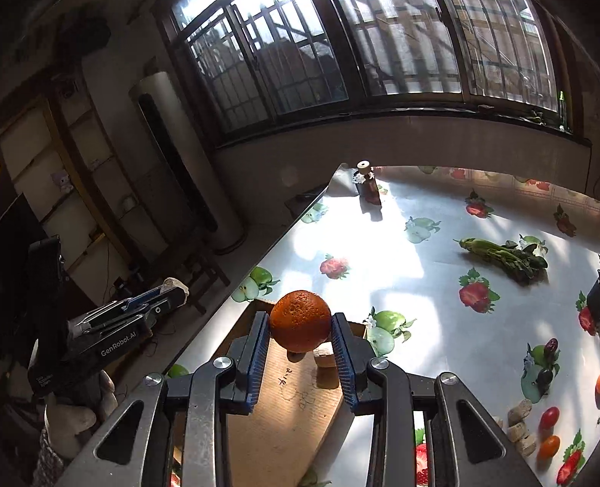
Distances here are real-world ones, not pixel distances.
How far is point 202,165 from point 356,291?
177.2 cm

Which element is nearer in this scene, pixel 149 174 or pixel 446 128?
pixel 446 128

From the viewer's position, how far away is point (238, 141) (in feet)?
5.432

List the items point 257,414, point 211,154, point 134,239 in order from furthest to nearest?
point 211,154 > point 134,239 > point 257,414

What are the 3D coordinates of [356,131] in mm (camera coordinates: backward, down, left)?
(-1163, -621, -308)

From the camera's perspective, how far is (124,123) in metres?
1.264

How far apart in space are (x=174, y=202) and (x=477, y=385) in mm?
2077

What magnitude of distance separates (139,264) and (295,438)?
6.372 ft

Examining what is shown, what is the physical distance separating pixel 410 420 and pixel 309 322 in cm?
6.6

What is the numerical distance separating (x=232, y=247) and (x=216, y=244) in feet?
0.498

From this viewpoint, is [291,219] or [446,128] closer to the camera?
[446,128]

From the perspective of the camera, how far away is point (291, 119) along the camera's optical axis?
1.444 meters

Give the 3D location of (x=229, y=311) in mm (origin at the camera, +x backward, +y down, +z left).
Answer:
(-409, 127, 131)

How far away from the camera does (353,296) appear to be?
37.9 cm

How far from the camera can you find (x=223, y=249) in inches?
81.28

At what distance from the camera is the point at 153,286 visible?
4.928ft

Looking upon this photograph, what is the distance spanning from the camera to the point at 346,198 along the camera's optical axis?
63.2cm

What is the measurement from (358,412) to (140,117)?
2.102 meters

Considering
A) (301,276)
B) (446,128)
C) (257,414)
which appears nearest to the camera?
(257,414)

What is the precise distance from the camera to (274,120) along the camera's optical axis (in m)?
1.503

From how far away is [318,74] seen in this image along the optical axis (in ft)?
4.040

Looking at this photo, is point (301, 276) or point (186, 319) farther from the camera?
point (186, 319)

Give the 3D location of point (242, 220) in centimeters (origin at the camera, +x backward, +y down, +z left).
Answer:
(-228.4, -23.4, 57.4)
